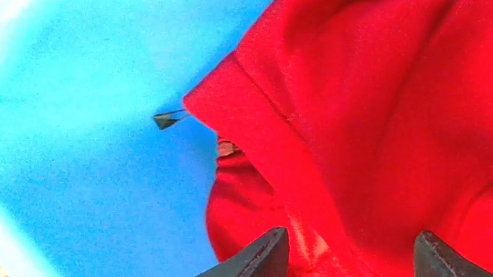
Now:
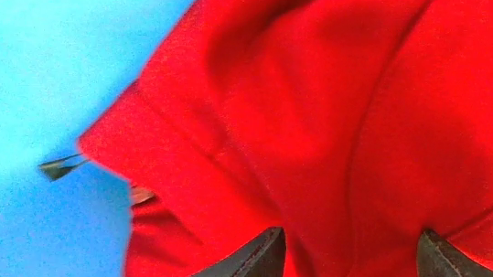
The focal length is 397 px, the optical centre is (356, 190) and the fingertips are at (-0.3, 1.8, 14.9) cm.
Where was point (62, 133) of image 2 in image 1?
[173, 89]
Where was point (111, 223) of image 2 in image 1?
[201, 169]
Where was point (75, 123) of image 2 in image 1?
[183, 82]
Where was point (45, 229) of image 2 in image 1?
[151, 168]
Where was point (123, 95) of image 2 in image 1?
[222, 62]
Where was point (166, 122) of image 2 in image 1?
[253, 87]
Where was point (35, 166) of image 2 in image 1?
[148, 117]
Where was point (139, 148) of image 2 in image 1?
[230, 108]
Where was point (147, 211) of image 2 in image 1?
[230, 162]
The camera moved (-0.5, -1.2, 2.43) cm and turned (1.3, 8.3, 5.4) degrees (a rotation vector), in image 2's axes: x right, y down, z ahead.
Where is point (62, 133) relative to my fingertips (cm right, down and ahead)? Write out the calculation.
Match in image 1: (173, 89)
Lens distortion: small
Corrected for the turn = (173, 89) rotated by (-1.3, -8.3, -5.4) degrees = (90, 112)
Disparity in x = 90 - 62 = 28 px
Pixels from centre = 90 - 356 = -266 px
Depth = (focal length · move right - pixels from centre · move ahead) / disparity = (397 · (-0.5) - (-266) · 2.43) / 28 = (-198.5 - (-646.38)) / 28 = 447.88 / 28 = 16.0 cm
Right of the camera ≈ -12.0 cm
Down from the camera ≈ -2.3 cm
From the fingertips = (right, down, depth) - fingertips = (-12.0, -2.3, 16.0) - (-0.3, 1.8, 14.9) = (-11.7, -4.1, 1.1) cm
If I closed now, would that point be between the fingertips? no
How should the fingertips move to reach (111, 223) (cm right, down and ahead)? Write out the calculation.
Match in image 1: (201, 169)
Lens distortion: small
Corrected for the turn = (201, 169) rotated by (-1.3, -8.3, -5.4) degrees = (129, 195)
Disparity in y = 195 - 223 = -28 px
Pixels from centre = 195 - 190 = 5 px
Depth = (focal length · move down - pixels from centre · move ahead) / disparity = (397 · (-1.2) - 5 · 2.43) / (-28) = (-476.4 - 12.15) / (-28) = -488.55 / (-28) = 17.4 cm
Right of the camera ≈ -10.9 cm
Down from the camera ≈ 1.5 cm
From the fingertips = (right, down, depth) - fingertips = (-10.9, 1.5, 17.4) - (-0.3, 1.8, 14.9) = (-10.6, -0.3, 2.5) cm
If I closed now, would that point be between the fingertips? no
